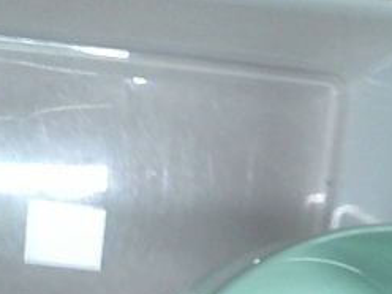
**how wide would u say the white sticker seen at (65, 234) is
A rough figure will do. Say it as you would aloud.**
two inches

